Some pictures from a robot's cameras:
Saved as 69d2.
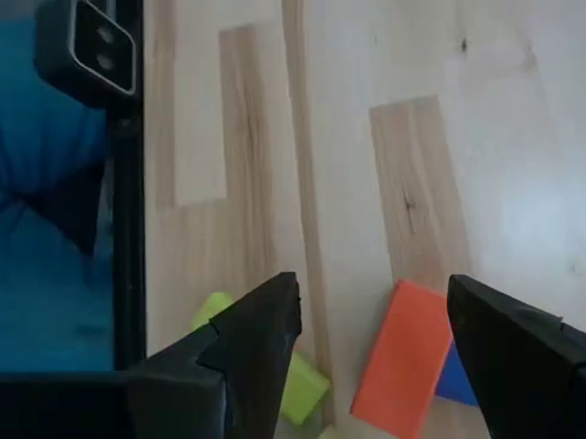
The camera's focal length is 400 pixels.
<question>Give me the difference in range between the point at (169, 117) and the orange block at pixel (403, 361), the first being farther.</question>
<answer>approximately 98 mm</answer>
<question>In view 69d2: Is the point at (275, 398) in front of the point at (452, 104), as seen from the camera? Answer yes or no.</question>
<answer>yes</answer>
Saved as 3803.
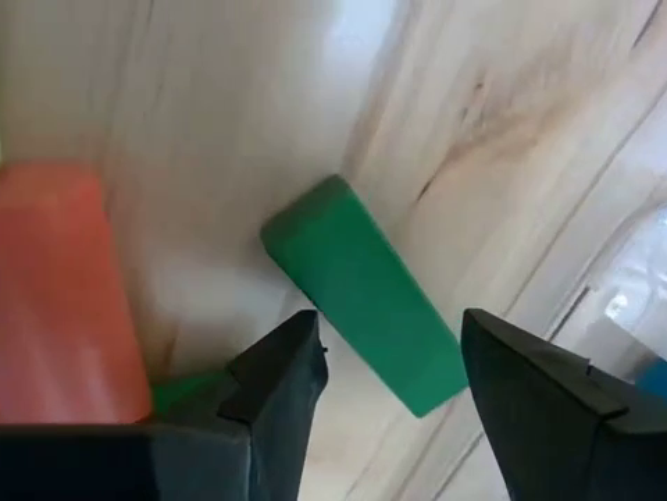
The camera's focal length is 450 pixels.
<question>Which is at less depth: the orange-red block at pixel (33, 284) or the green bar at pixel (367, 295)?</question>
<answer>the orange-red block</answer>
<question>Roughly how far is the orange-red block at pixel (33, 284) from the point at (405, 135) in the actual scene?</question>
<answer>approximately 83 mm</answer>
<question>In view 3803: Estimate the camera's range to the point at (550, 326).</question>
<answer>approximately 151 mm</answer>
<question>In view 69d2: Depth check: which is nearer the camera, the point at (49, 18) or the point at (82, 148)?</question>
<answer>the point at (49, 18)</answer>
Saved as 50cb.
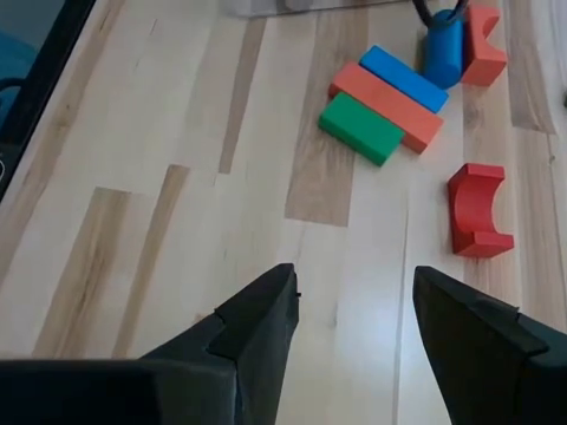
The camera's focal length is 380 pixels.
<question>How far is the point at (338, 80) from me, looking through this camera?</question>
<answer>approximately 297 mm</answer>
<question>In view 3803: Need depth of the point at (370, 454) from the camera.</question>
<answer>approximately 157 mm</answer>
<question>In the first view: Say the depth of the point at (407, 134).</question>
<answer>approximately 205 mm</answer>
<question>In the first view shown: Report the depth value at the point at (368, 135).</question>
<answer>approximately 212 mm</answer>
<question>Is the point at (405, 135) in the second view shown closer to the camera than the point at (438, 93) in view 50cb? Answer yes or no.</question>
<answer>yes</answer>
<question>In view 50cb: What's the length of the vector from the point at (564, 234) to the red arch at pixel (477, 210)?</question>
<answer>approximately 77 mm</answer>
